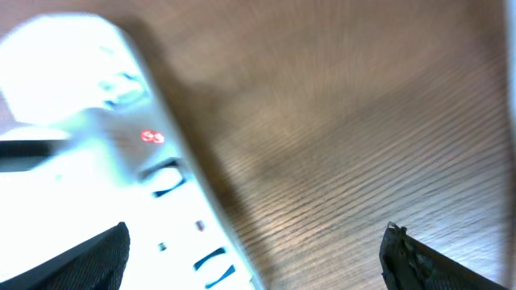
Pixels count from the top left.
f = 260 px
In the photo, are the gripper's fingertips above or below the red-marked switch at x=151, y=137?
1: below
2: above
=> 1
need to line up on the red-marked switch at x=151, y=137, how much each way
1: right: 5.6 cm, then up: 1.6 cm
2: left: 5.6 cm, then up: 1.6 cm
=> 2
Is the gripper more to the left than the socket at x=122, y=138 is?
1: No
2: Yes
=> 1
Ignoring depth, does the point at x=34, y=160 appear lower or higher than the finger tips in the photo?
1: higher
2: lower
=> 1
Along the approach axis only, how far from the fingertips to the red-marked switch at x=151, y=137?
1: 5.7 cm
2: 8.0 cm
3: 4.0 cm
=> 1
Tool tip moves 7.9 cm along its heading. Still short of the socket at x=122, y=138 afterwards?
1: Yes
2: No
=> 2
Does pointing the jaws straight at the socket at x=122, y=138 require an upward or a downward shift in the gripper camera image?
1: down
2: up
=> 2
